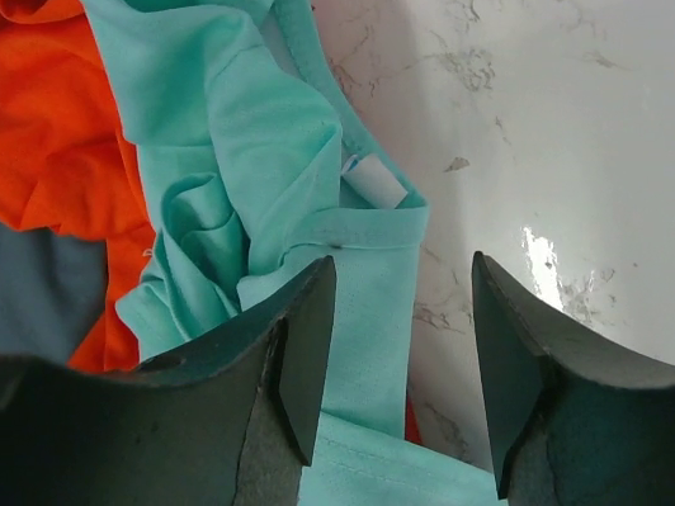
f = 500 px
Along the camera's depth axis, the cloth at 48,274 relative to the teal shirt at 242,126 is farther.
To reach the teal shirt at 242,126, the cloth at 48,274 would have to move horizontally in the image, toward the right.
